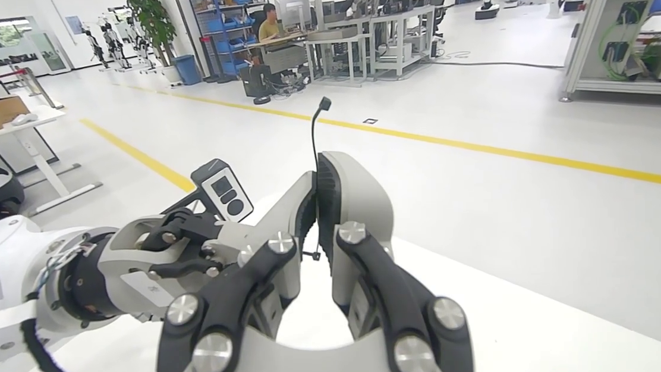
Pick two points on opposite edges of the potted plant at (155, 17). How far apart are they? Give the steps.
True size ≈ 54.1 cm
Endpoints: (141, 26), (166, 11)
Size in the image = sqrt((166 - 141)^2 + (26 - 11)^2) = 29 px
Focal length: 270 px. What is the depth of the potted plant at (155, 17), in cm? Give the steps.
Depth = focal length * true size / size in the image = 270 * 54.1 / 29 = 503.7 cm
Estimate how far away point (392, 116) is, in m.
2.735
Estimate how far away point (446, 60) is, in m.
4.245
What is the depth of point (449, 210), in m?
1.498
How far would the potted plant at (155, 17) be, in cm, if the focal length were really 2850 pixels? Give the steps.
Depth = focal length * true size / size in the image = 2850 * 54.1 / 29 = 5316.7 cm
